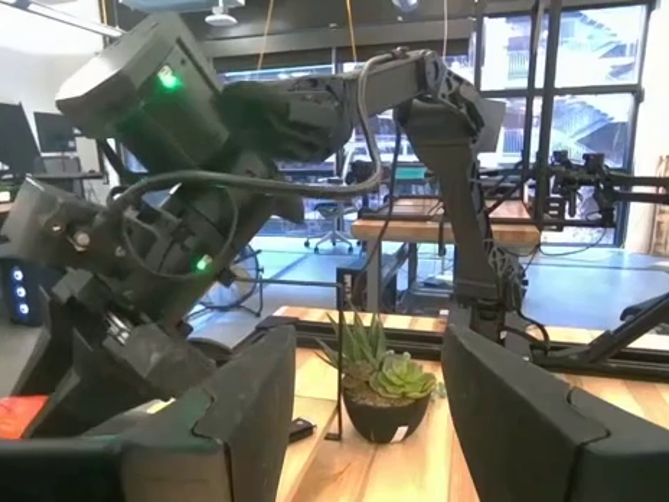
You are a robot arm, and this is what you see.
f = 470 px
How long is a straight line from the fingertips to the potted green plant?
A) 7.7 in
B) 16.4 in
Answer: B) 16.4 in
